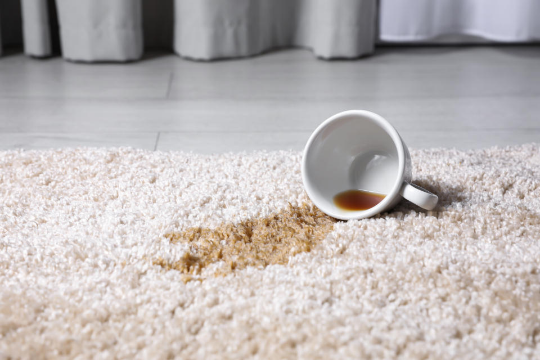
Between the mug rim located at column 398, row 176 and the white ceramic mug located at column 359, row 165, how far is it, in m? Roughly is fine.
0.07

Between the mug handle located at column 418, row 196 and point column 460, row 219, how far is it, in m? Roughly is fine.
0.05

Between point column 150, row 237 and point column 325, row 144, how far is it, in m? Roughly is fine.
0.16

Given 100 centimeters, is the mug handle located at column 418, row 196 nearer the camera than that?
Yes

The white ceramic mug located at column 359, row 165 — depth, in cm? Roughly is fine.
66

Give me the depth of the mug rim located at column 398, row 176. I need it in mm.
593

